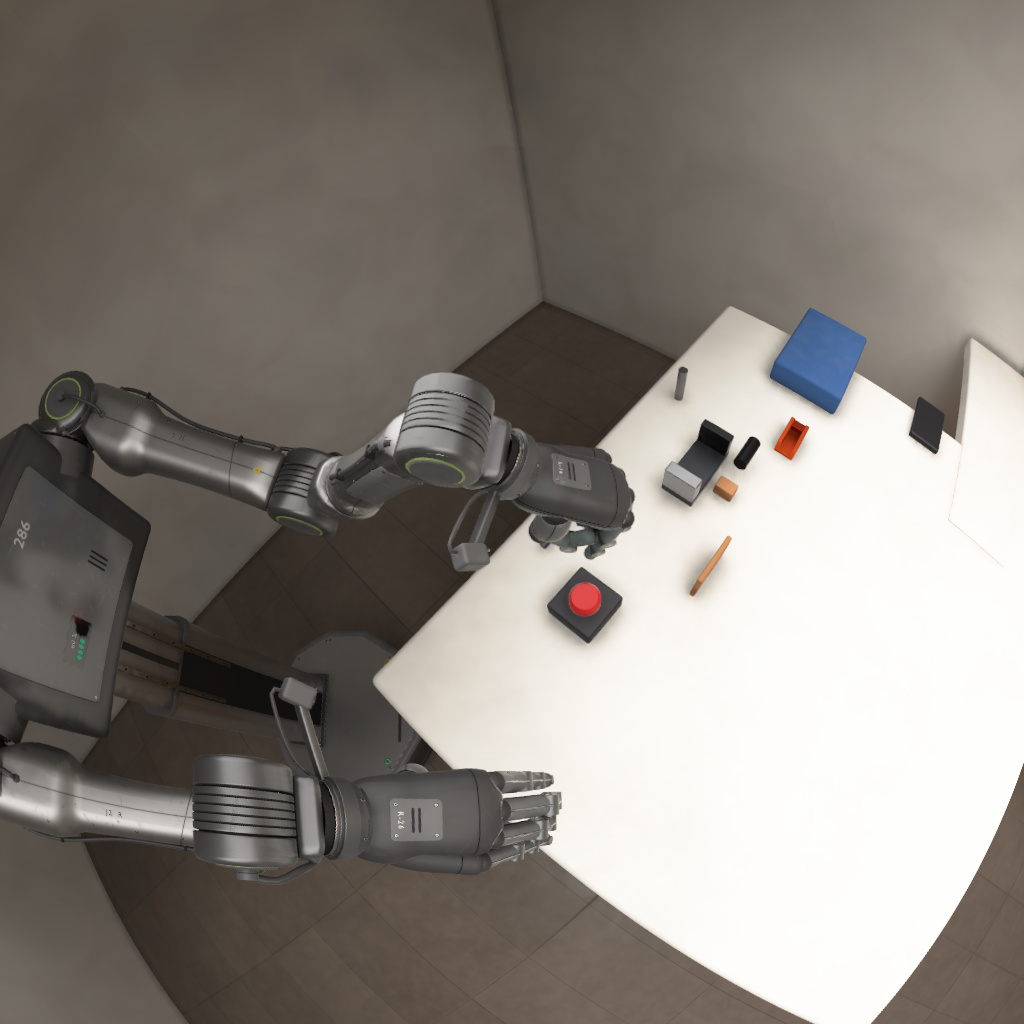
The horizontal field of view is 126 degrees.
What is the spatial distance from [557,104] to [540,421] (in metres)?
1.505

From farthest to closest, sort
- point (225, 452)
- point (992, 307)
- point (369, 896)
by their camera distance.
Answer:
point (369, 896) > point (992, 307) > point (225, 452)

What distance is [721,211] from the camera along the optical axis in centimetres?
141.2

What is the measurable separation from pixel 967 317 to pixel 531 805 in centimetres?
185.4

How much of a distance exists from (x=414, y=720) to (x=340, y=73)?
1.959 metres

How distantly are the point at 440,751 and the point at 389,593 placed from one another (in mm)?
1232

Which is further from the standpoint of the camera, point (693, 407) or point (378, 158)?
point (378, 158)

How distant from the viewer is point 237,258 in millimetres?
1252

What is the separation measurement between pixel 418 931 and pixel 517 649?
1383 millimetres

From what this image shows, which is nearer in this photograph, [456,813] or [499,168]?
[456,813]

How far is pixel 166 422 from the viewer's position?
524 mm

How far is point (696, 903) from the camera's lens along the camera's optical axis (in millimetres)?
493

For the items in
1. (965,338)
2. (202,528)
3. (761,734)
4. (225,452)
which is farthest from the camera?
(202,528)

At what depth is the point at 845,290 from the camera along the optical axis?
1265 millimetres

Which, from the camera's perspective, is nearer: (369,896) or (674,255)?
(369,896)

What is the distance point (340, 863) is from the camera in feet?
4.327

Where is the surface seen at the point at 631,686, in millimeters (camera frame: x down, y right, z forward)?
(278, 191, 690)

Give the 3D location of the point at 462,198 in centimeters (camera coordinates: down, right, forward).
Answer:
(-143.0, -22.6, 178.2)

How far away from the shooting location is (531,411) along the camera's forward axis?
2207 millimetres

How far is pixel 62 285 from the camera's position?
2.660 feet

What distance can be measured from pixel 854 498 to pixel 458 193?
1.956 metres

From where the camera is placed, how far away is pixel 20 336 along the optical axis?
0.767 metres

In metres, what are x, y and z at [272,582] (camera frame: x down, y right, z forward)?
(0.330, -1.122, 1.966)
